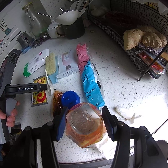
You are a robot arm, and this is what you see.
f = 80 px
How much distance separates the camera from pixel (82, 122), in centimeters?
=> 9.5 cm
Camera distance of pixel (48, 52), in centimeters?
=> 25.2 cm
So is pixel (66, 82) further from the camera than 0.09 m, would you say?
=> yep
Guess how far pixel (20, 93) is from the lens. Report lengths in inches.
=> 5.2 in
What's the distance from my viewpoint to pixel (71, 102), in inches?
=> 6.5 in
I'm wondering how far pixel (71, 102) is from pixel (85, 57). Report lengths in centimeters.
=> 11.8 cm
